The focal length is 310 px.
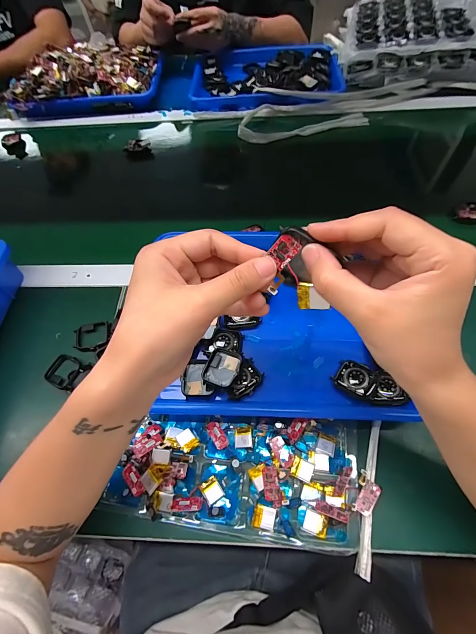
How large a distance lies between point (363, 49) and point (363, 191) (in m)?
1.491

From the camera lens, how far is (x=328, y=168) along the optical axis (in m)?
1.955

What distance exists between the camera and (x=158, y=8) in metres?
0.652

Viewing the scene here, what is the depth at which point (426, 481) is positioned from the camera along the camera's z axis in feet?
0.973

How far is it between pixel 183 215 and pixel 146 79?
1225mm

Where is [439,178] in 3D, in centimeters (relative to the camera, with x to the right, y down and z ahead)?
(100.1, -68.9, 152.4)

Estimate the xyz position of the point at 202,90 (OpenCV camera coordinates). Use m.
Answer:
(-0.083, -0.525, 0.709)

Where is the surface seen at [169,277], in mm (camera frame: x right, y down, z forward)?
(-40, -23, 179)

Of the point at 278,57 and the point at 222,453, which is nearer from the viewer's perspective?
the point at 222,453

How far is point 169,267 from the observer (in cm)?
18.1

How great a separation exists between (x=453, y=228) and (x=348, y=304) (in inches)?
17.08

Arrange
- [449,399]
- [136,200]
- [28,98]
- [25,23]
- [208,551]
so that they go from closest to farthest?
[449,399] → [208,551] → [28,98] → [25,23] → [136,200]

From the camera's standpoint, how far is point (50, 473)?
0.685 ft

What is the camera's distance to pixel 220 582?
15.95 inches

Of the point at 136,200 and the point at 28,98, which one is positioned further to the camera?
the point at 136,200

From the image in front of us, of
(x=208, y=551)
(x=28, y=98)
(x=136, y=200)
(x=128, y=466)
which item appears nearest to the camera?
(x=128, y=466)

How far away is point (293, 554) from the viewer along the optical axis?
1.439 feet

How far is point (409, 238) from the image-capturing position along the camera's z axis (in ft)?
0.519

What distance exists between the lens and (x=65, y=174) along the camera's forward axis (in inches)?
51.88

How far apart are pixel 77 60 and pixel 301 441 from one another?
89.1 cm

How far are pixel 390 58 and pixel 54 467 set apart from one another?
0.864 m

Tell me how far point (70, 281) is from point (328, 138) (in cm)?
188.8
